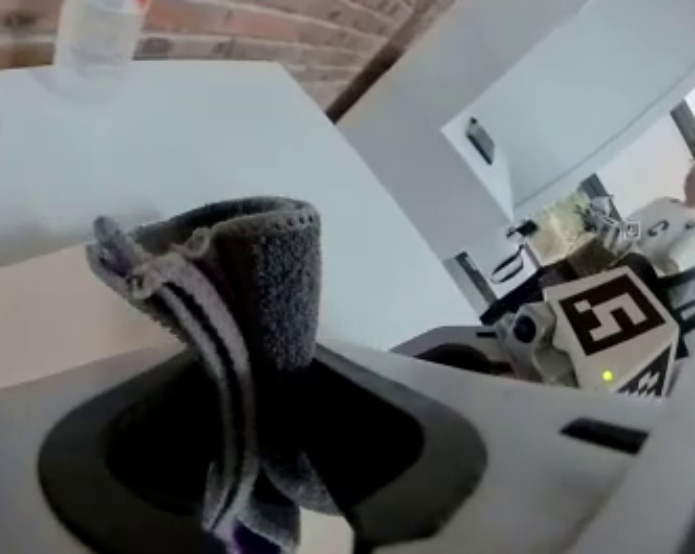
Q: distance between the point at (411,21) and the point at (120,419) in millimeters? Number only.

1124

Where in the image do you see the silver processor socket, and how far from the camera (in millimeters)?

silver processor socket not found

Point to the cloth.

(248,339)

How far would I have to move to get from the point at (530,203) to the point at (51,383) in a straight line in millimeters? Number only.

2449

